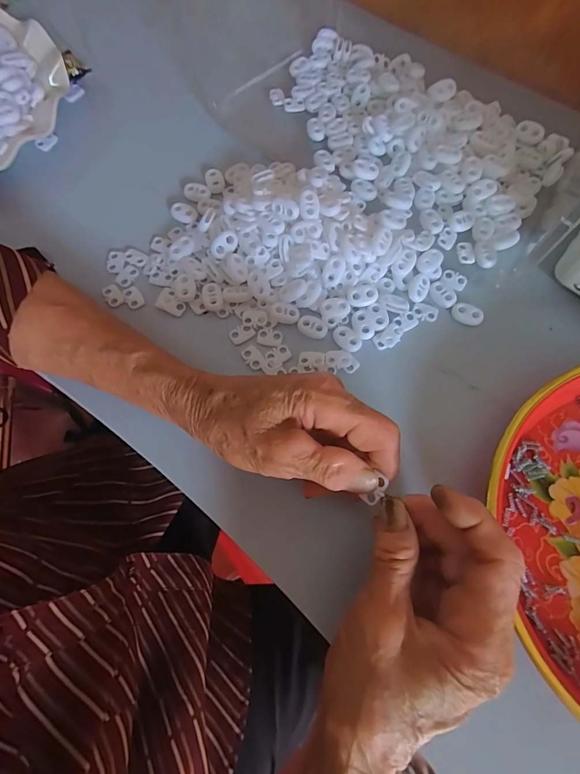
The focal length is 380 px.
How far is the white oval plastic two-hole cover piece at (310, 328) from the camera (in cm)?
28.0
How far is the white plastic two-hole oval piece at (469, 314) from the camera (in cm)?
28.0
